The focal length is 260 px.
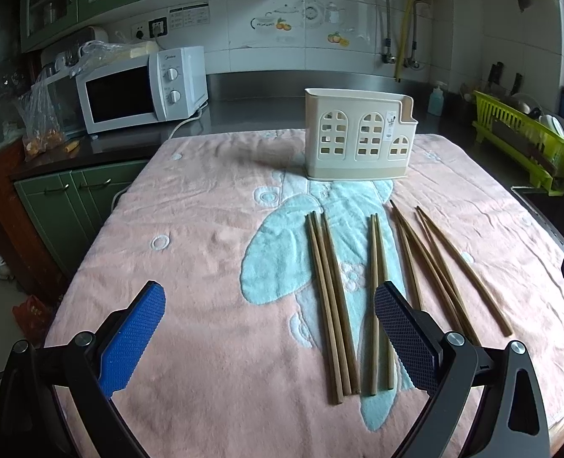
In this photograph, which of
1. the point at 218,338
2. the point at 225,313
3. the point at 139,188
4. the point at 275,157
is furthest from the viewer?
the point at 275,157

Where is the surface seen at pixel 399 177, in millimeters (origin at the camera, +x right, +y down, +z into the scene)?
(217, -92, 439)

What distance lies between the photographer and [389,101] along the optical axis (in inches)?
13.45

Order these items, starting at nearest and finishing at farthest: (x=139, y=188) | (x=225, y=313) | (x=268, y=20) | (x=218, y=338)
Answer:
(x=218, y=338), (x=225, y=313), (x=139, y=188), (x=268, y=20)

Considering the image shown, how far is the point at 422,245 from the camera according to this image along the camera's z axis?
0.298 m

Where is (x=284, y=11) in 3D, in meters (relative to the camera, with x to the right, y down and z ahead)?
(0.023, -0.905, 0.806)

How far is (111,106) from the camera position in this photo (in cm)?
68.4

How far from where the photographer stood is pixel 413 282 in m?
0.262

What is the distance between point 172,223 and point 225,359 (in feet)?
0.683

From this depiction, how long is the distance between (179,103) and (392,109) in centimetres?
65.2

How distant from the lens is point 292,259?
0.294 meters

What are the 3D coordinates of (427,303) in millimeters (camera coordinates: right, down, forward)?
(157, 82, 241)

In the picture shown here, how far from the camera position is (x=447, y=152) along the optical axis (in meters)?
0.553

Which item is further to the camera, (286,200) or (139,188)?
(139,188)

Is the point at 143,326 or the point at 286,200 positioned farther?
the point at 286,200

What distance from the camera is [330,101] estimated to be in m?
0.343

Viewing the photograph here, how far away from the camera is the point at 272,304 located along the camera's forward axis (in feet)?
0.809

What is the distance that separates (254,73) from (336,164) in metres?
0.815

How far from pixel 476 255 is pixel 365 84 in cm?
102.5

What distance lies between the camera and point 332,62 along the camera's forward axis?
0.973 m

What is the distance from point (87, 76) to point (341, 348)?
102.6cm

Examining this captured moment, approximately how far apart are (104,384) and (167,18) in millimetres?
1252

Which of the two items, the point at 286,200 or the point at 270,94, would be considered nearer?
the point at 286,200
